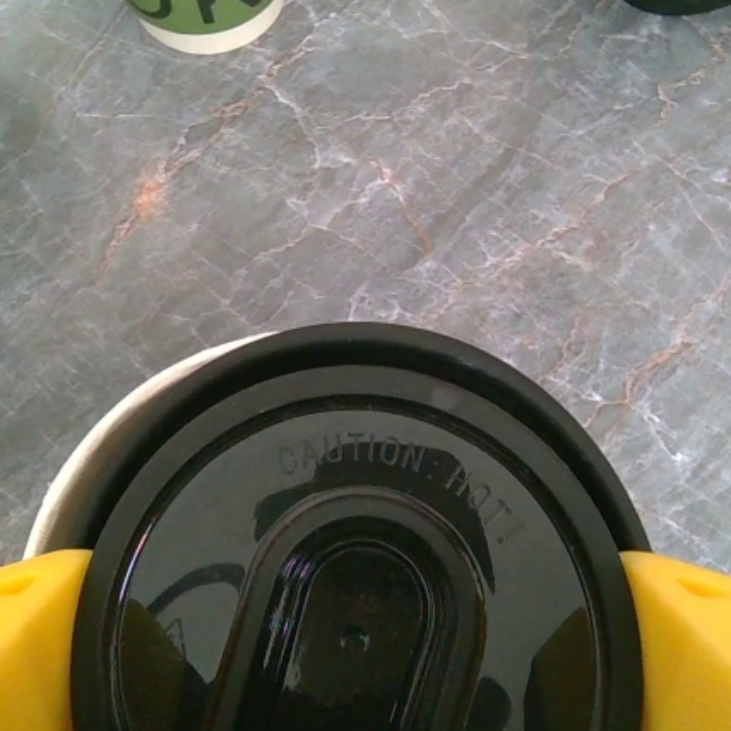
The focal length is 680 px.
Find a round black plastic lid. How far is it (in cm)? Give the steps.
Position in the image: (356, 524)
Endpoints: (98, 535), (642, 535)
Size in pixels = 642 - 98 = 544 px
True size ≈ 7.1 cm
Distance from the camera = focal length × true size / size in pixels = 680 × 7.1 / 544 = 8.9 cm
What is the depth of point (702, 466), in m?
0.213
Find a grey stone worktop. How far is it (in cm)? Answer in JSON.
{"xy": [524, 182], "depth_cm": 24.1}
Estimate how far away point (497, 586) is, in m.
0.083
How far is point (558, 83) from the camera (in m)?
0.251
